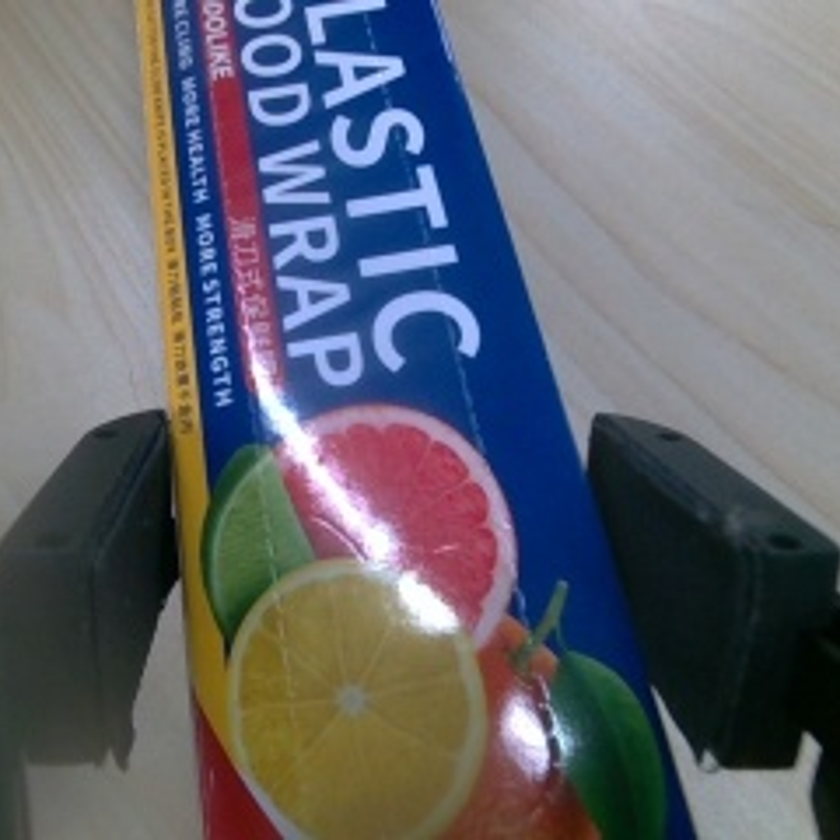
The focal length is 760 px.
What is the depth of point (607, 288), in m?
0.157
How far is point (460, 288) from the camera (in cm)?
9.4
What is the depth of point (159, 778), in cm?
13.3
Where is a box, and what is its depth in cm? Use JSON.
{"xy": [421, 698], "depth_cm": 7.4}
